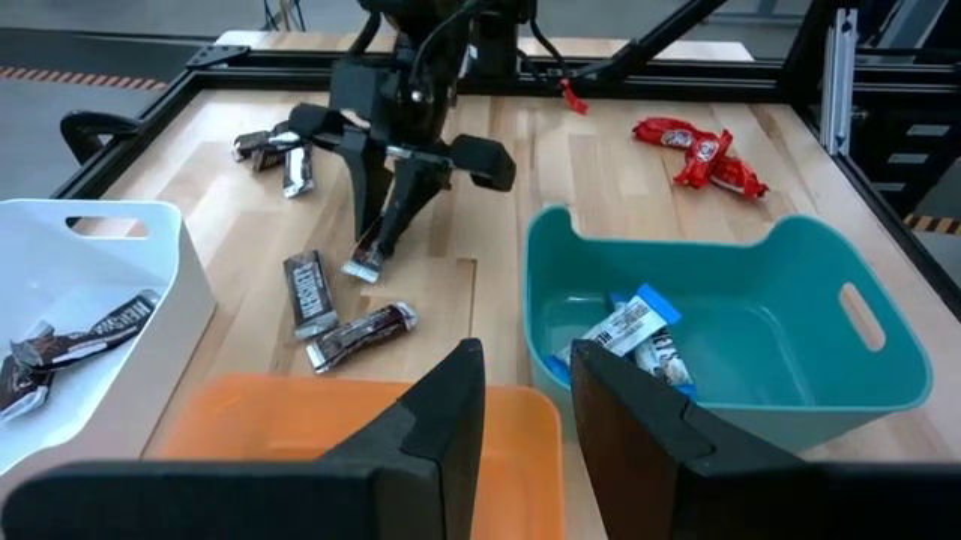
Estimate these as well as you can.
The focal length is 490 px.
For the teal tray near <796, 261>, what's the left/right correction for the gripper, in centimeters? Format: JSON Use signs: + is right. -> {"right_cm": 20.0}
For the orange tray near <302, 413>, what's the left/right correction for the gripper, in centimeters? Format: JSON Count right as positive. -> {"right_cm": -11.2}
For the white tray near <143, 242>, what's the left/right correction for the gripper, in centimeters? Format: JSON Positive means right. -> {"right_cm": -25.2}
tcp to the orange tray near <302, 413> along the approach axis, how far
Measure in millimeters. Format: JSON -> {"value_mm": 129}
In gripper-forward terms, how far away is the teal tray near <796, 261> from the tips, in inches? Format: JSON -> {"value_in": 8.5}
